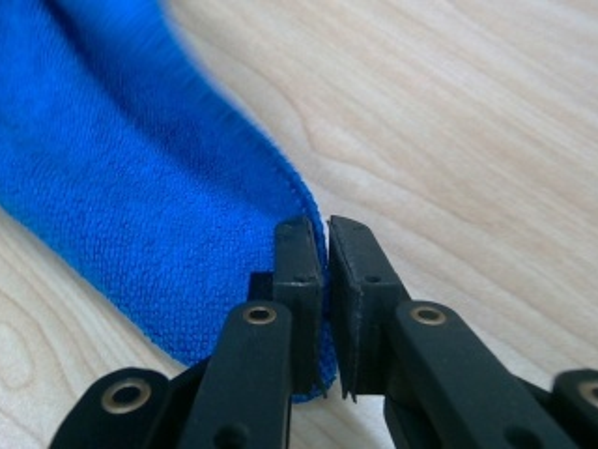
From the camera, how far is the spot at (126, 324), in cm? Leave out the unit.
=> 11.1
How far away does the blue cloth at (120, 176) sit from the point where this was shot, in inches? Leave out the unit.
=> 5.1
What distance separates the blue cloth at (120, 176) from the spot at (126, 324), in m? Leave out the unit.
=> 0.048
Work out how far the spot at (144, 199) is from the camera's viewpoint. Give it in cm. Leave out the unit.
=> 12.4
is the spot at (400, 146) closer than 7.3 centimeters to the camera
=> No.
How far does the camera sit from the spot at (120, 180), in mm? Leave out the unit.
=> 128
